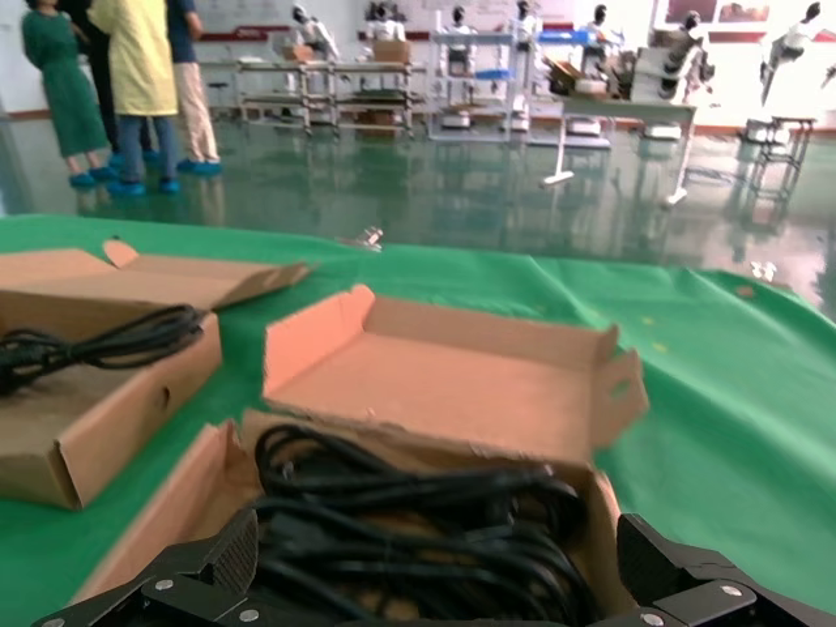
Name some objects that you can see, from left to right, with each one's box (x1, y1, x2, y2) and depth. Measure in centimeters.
- black power cable: [0, 306, 204, 396], 40.0 cm
- open cardboard box: [0, 242, 308, 508], 30.2 cm
- open cardboard box: [76, 286, 648, 615], 41.4 cm
- black stool: [208, 82, 230, 121], 573.4 cm
- metal workbench: [234, 61, 425, 137], 545.0 cm
- black power cable: [255, 425, 598, 626], 27.8 cm
- open cardboard box: [282, 44, 315, 63], 501.7 cm
- white folding table: [541, 97, 696, 206], 298.2 cm
- open cardboard box: [543, 54, 584, 90], 303.5 cm

